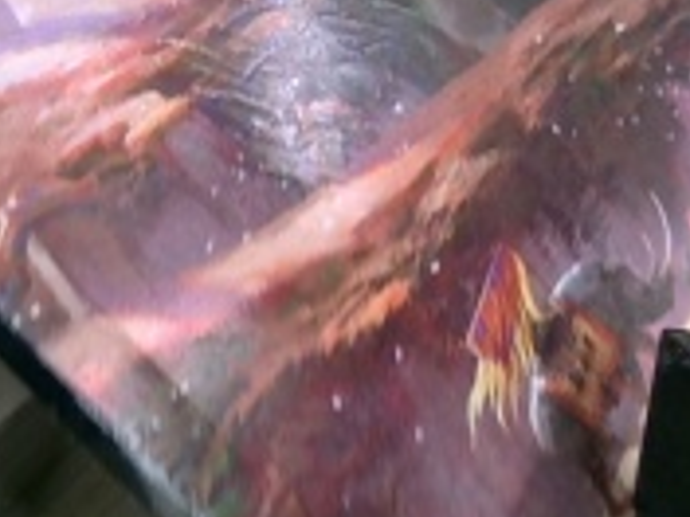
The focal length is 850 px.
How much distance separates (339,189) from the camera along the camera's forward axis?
101 millimetres

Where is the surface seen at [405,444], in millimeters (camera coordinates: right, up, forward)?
(6, -20, 91)

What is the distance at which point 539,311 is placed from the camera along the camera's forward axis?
105 mm

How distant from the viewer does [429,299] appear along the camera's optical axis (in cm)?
9.9

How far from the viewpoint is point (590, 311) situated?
0.108 meters

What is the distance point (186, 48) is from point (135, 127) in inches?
0.52

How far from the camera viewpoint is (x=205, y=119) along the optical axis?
0.098m

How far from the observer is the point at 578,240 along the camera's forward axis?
0.367 feet

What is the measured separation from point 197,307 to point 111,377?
0.040 feet

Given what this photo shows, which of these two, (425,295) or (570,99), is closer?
(425,295)

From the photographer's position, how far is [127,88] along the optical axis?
0.315 ft

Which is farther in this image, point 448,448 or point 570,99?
point 570,99

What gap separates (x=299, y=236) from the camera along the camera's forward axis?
0.096m

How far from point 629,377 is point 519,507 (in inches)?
0.93

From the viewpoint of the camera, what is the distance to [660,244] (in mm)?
120

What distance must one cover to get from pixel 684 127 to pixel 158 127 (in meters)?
0.081

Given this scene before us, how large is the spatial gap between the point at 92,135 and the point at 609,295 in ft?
0.215

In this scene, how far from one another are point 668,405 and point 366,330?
32mm

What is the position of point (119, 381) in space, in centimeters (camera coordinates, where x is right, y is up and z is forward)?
(-2.2, -1.2, 8.1)

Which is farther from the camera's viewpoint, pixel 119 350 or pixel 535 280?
pixel 535 280

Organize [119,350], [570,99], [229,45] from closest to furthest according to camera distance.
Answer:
[119,350]
[229,45]
[570,99]

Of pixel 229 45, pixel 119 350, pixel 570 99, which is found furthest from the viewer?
pixel 570 99

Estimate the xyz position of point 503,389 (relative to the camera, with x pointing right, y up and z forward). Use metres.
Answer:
(0.018, -0.015, 0.099)
